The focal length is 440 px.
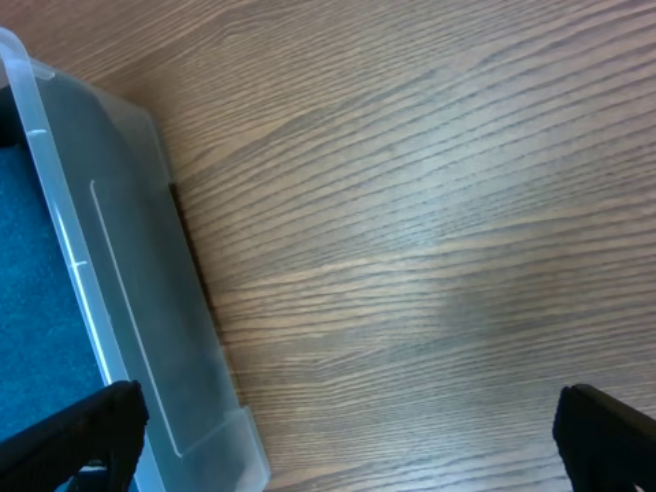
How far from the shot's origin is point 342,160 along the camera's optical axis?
13.70 inches

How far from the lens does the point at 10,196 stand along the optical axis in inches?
11.17

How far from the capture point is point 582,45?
287 millimetres

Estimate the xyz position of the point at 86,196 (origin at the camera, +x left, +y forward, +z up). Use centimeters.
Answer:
(15.2, 28.6, 3.2)

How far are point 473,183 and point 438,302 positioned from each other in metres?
0.092

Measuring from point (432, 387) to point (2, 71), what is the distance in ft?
1.206

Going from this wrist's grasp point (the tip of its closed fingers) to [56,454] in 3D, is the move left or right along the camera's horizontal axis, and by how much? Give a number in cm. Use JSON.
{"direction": "left", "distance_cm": 4.6}

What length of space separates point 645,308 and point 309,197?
254 millimetres

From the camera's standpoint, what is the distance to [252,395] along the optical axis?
39.1 centimetres

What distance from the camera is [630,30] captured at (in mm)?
278

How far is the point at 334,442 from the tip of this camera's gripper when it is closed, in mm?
304

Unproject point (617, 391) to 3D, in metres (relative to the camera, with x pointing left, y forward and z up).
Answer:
(-0.202, 0.298, -0.102)

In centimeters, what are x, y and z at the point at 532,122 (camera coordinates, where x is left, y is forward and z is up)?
(-14.3, 30.2, 8.7)

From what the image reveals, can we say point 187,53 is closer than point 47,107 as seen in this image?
No

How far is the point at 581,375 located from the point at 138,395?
30.8 centimetres

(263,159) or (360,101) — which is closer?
(360,101)

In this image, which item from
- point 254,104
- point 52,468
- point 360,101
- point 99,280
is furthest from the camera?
point 254,104

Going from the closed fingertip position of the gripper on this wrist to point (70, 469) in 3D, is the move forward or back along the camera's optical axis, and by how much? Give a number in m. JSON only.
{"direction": "back", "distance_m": 0.021}

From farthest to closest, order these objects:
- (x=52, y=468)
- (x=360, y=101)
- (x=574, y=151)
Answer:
1. (x=360, y=101)
2. (x=574, y=151)
3. (x=52, y=468)

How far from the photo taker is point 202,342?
1.207 ft

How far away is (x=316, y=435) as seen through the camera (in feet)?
1.230

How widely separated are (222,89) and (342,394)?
273 mm

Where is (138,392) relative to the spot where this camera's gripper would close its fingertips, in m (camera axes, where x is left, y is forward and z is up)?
(0.046, 0.003, 0.002)

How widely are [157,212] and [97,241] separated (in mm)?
82

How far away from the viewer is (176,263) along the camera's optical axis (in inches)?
14.36

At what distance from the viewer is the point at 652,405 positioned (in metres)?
0.291

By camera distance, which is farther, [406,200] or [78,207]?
[406,200]
